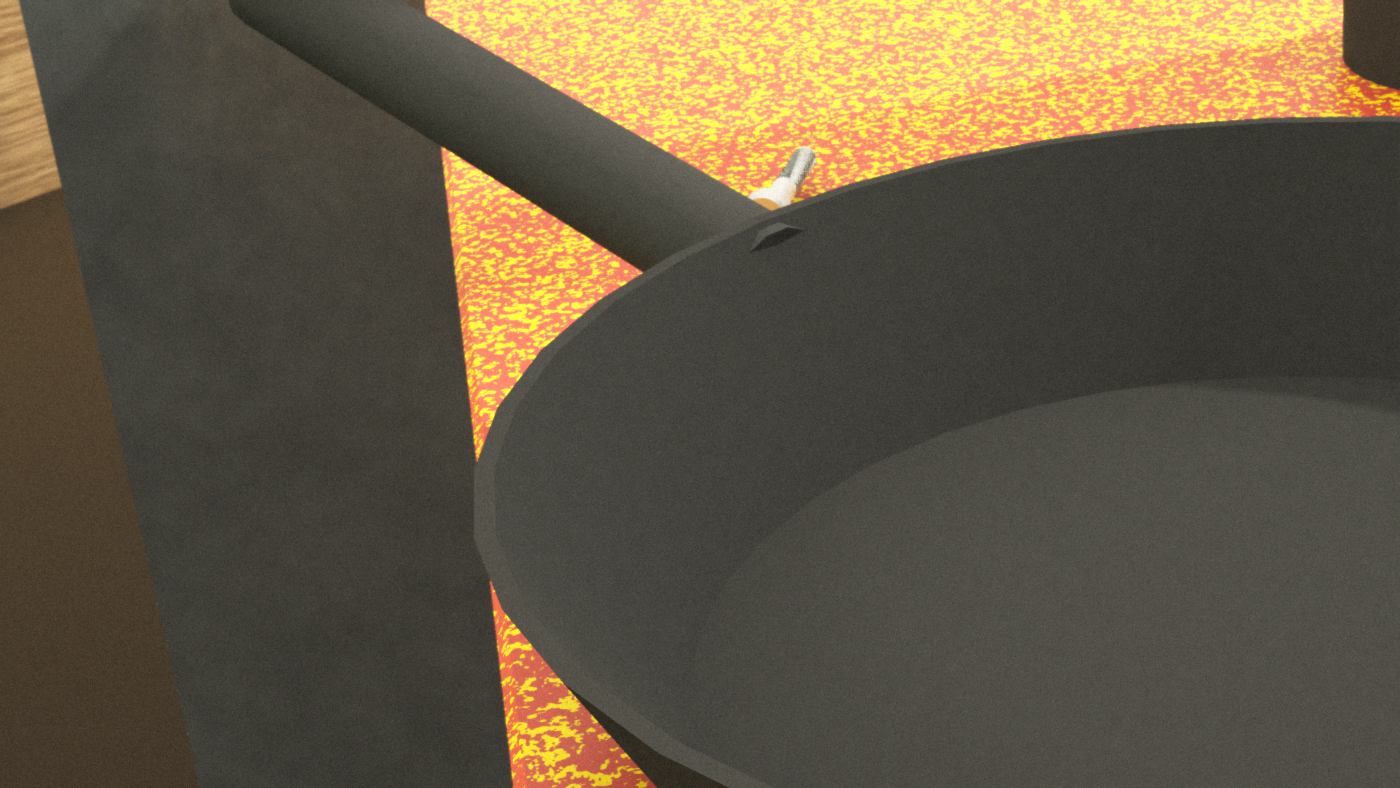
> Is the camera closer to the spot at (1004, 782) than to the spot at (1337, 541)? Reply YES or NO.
YES
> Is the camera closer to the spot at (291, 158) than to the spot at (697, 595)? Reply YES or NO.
NO
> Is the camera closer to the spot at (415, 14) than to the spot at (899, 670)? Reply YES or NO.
NO
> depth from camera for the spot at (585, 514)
roughly 14.1 inches
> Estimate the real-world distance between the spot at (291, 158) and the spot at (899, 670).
roughly 43.7 inches
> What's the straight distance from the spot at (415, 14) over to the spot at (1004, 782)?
roughly 9.3 inches
